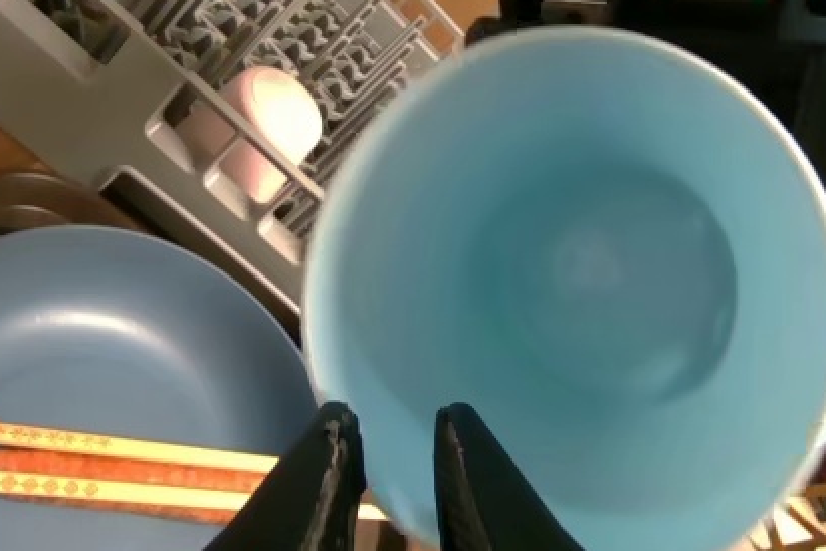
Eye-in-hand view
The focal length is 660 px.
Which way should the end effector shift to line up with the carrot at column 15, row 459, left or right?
For the carrot at column 15, row 459, it's left.
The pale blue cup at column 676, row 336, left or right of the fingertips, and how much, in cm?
Roughly 5.6 centimetres right.
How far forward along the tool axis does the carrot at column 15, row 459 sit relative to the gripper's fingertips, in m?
Around 0.104 metres to go.
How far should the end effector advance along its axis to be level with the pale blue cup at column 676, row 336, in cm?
Around 3.2 centimetres to go.
